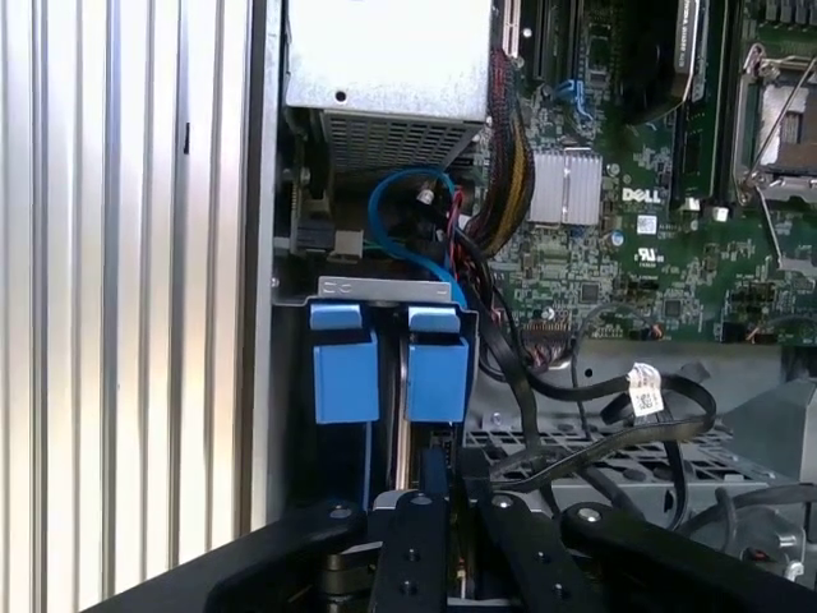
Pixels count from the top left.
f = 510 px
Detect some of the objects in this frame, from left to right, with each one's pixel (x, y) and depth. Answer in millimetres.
blue plastic drive caddy: [346, 382]; 167 mm
blue cable: [378, 231]; 227 mm
silver heatsink: [389, 83]; 153 mm
blue plastic drive caddy: [438, 354]; 170 mm
black cable: [485, 367]; 312 mm
black cable: [493, 337]; 210 mm
black cable: [506, 356]; 207 mm
silver heatsink: [567, 183]; 302 mm
black cable: [675, 460]; 249 mm
green motherboard: [711, 272]; 327 mm
black cable: [725, 503]; 206 mm
black cable: [797, 493]; 213 mm

